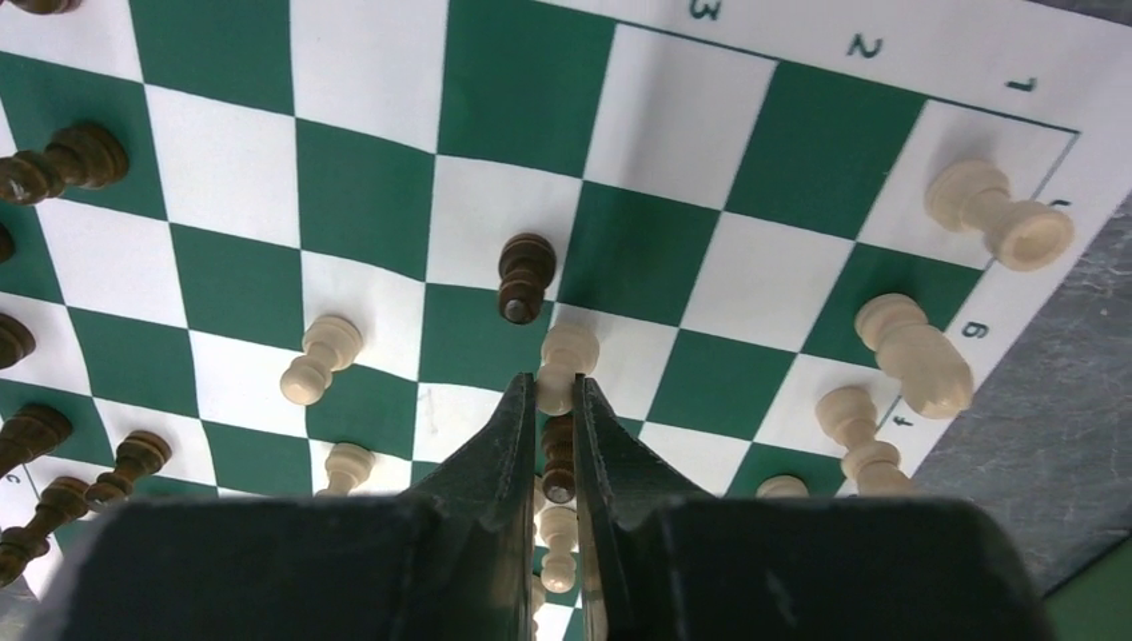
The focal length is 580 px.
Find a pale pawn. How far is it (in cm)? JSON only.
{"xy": [921, 361], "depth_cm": 13.8}
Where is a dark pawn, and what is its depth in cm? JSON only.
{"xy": [529, 259], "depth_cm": 14.9}
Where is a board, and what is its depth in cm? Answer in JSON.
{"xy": [713, 139], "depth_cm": 13.9}
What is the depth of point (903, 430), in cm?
18.5
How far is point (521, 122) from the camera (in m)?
0.139
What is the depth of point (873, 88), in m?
0.131
